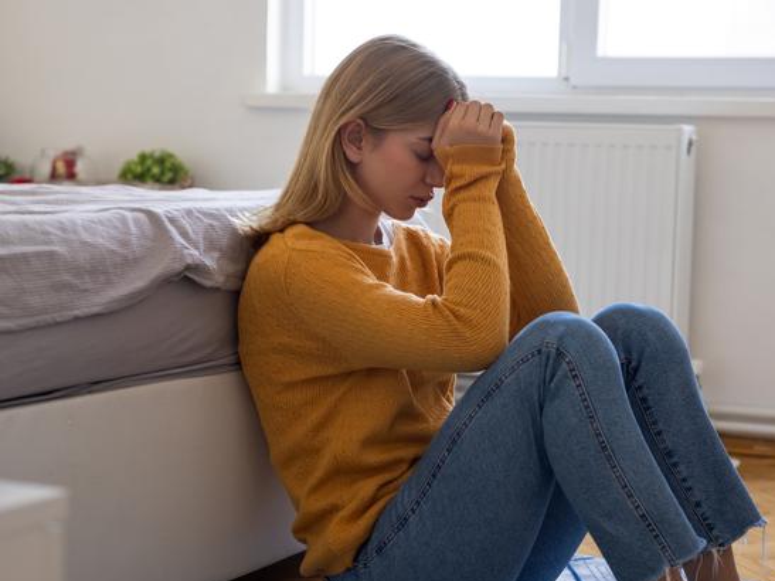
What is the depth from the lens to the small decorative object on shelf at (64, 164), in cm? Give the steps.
Edges: (31, 165), (91, 163)
Real size parallel to the image plane: about 15.9 cm
Size in pixels = sqrt((91 - 31)^2 + (165 - 163)^2) = 60 px
Focal length: about 1350 px
Distance = focal length * real size / size in pixels = 1350 * 15.9 / 60 = 357.8 cm
